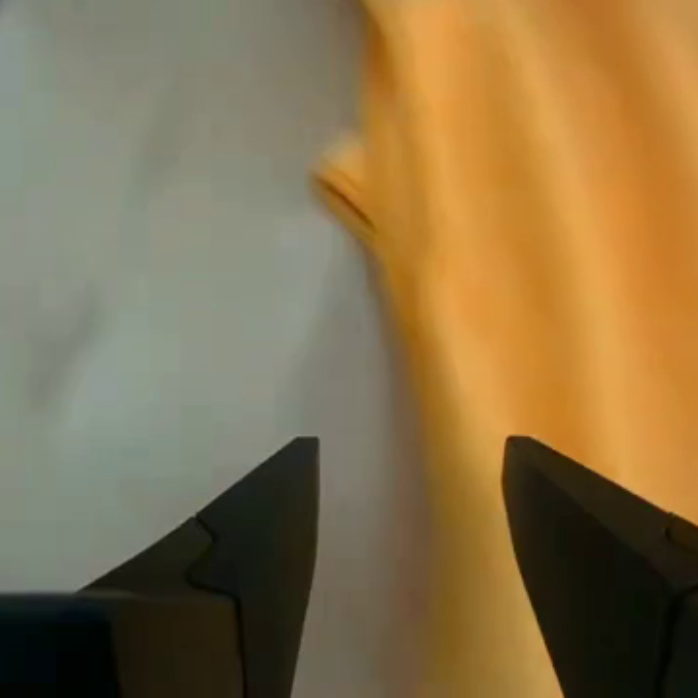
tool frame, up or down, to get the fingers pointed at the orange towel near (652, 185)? up
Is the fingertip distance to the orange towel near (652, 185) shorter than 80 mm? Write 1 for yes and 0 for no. 0
